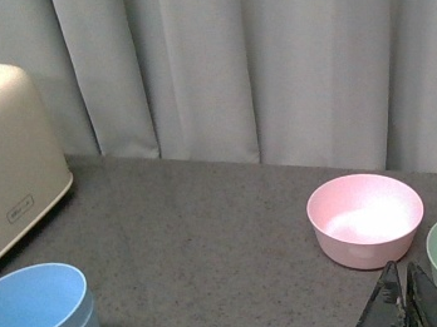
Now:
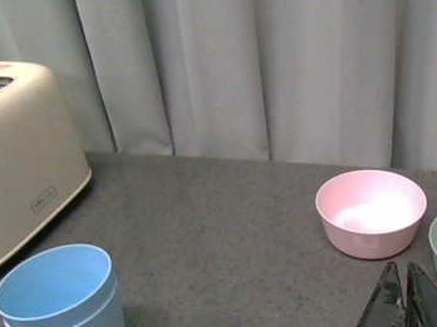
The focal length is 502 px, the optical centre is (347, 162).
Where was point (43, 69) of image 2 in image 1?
[18, 71]
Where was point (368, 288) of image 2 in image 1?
[364, 298]
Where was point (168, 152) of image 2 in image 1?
[154, 155]
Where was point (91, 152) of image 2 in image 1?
[72, 155]
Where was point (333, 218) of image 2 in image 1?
[325, 226]
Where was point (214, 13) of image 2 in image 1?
[198, 10]
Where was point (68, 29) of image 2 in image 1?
[45, 28]
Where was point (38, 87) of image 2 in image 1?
[12, 89]
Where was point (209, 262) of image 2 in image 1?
[195, 274]
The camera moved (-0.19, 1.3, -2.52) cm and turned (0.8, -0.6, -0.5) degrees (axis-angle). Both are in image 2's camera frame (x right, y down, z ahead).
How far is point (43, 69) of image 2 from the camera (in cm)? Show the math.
Same point in image 1: (18, 71)
Lens distortion: too large to triangulate
Estimated depth: about 55.8 cm
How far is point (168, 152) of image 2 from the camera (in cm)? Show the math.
Same point in image 1: (154, 155)
Lens distortion: small
Corrected for the turn = (154, 155) rotated by (-0.8, 0.6, 0.5) degrees = (160, 160)
Shift in x = 160 - 168 = -8 px, too small to triangulate
Estimated depth: about 72.0 cm
